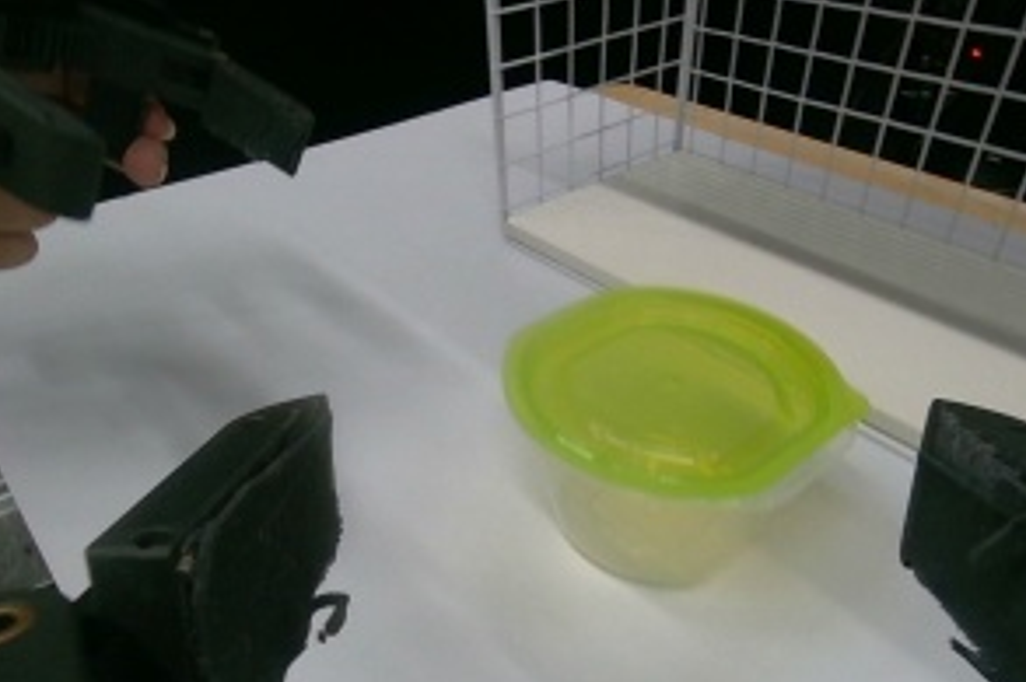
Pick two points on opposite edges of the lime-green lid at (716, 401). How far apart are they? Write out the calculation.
Real span ≈ 10.6 cm
Edge pixels: (508, 350), (838, 432)
Span in the image = √((838 − 508)² + (432 − 350)²) = 340 px
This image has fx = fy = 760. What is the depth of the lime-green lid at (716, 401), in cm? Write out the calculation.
Distance from the camera = focal length × real span ÷ span in the image = 760 × 10.6 ÷ 340 = 23.7 cm
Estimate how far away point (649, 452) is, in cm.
22.5
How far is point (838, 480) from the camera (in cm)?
29.4
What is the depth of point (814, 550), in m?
0.27
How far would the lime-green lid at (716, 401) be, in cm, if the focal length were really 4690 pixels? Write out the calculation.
Distance from the camera = focal length × real span ÷ span in the image = 4690 × 10.6 ÷ 340 = 146.2 cm
